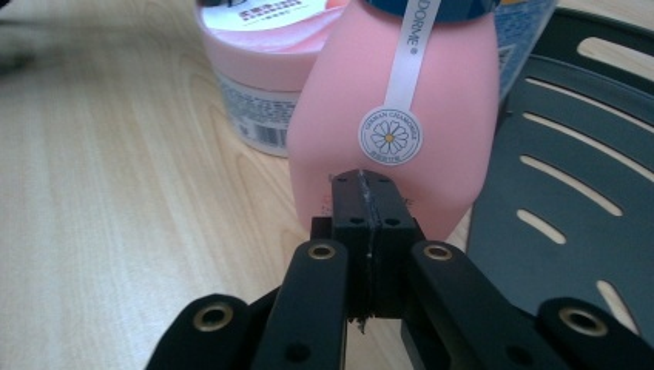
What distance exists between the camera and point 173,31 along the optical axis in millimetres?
277

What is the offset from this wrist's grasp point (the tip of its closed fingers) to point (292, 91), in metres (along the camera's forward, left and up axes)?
(0.043, 0.025, 0.050)

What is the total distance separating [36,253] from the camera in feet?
0.529

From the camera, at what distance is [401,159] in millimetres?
95

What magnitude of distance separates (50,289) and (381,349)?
15.1 cm

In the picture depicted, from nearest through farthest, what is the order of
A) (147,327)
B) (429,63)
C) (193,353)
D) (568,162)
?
1. (193,353)
2. (429,63)
3. (147,327)
4. (568,162)

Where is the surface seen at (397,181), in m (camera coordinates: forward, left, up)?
(0.100, -0.021, 0.001)

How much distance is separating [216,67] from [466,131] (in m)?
0.126

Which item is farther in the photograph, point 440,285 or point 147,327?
point 147,327

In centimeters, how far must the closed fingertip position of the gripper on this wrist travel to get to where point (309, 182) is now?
1.8

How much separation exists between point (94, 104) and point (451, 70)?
23.5 cm

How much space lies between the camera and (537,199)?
18.2 cm

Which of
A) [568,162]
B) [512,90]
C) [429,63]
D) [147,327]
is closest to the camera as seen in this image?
[429,63]

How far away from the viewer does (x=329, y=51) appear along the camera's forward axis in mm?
93

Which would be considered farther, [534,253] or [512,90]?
[512,90]

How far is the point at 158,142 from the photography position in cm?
20.5

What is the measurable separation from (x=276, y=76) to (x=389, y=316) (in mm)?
112

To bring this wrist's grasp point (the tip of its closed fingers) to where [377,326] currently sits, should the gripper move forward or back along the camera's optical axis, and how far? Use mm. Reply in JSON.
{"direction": "forward", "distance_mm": 27}

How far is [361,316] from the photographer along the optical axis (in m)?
0.081

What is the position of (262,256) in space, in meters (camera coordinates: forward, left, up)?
(0.162, 0.031, -0.035)

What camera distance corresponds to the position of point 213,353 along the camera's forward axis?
51 millimetres

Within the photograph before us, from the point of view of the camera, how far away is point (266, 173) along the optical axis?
191 mm

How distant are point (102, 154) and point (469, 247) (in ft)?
0.696

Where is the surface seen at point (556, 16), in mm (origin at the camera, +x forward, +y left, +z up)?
(228, -158, 116)

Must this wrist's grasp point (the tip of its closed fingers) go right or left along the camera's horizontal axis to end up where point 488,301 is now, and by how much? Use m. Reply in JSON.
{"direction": "right", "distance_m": 0.019}

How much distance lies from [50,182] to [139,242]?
72 millimetres

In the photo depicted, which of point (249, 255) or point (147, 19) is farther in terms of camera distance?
point (147, 19)
